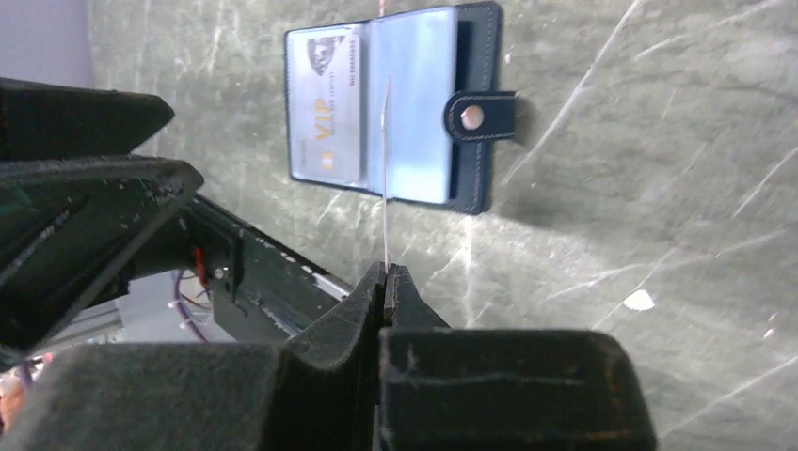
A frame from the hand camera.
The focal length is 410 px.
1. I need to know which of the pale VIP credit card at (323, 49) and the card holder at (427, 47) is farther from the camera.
the pale VIP credit card
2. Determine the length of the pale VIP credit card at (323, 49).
0.093 m
